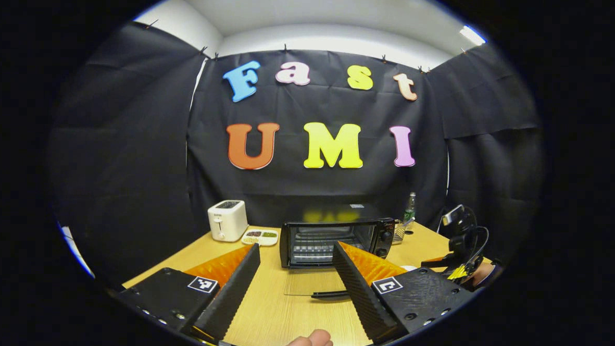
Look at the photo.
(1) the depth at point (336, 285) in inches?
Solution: about 13 inches
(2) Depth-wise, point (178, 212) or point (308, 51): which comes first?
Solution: point (178, 212)
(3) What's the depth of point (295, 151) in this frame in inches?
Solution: about 34 inches
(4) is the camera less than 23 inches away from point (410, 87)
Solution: no
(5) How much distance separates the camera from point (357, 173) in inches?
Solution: about 34 inches
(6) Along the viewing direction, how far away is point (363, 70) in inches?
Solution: about 35 inches
